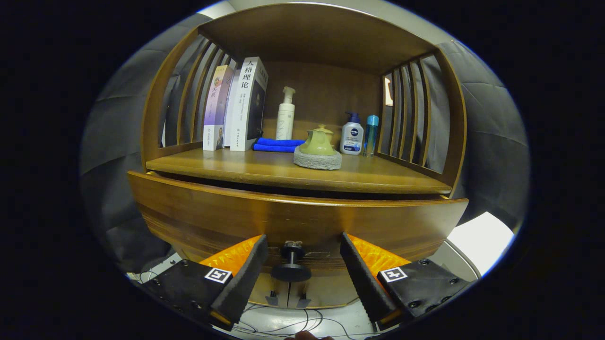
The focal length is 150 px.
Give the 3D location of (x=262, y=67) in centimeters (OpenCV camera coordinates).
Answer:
(-10.9, -31.0, 27.9)

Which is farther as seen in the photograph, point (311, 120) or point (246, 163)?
point (311, 120)

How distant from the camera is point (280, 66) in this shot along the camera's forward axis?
391 millimetres

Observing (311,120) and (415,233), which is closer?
(415,233)

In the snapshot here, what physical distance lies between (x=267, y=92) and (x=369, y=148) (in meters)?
0.376

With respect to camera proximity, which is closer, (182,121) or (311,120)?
(182,121)

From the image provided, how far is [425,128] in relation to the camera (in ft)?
0.815

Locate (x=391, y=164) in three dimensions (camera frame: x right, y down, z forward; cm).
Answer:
(20.7, -3.4, 33.5)

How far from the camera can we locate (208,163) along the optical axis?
0.178 m

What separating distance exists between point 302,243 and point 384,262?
7.8 cm

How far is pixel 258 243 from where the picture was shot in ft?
0.378

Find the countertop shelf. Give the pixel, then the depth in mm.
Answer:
[264, 170], 175 mm

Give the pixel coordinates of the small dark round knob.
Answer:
(291, 264)

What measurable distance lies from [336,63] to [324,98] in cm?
16.7

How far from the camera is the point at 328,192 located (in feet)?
0.528

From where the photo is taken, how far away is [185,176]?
0.499 ft

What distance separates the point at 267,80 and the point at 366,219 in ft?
1.591

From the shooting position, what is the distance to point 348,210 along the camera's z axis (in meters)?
0.126

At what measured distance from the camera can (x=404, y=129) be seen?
1.078ft

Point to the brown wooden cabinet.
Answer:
(302, 141)
